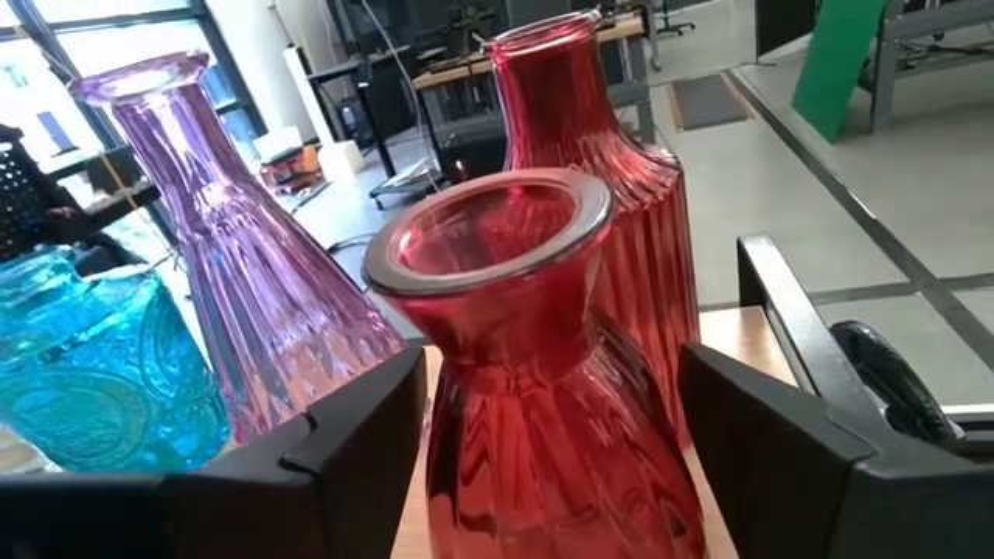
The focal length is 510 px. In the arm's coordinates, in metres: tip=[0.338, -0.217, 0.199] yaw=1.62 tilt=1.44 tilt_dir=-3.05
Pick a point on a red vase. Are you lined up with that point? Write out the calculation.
Red vase: at (535, 387)
Where the gripper would land, going straight down: (556, 365)
Gap right in the picture ≈ -0.002 m
Gap up in the picture ≈ -0.024 m
Picture right, in the arm's axes = (cos(yaw), sin(yaw)) = (cos(1.62), sin(1.62)) = (-0.049, 0.999)
Picture up, in the arm's axes = (-sin(yaw), cos(yaw)) = (-0.999, -0.049)
Move = gap right × picture right + gap up × picture up = -0.002 × (-0.049, 0.999) + (-0.024) × (-0.999, -0.049) = (0.024, -0.001) m
Target = tip + move = (0.338, -0.217) + (0.024, -0.001) = (0.362, -0.218) m
Length of the move = √(0.024² + (-0.001)²) = 0.024 m
Lined up (within 0.02 m)? 0.024 ≥ 0.02, so no
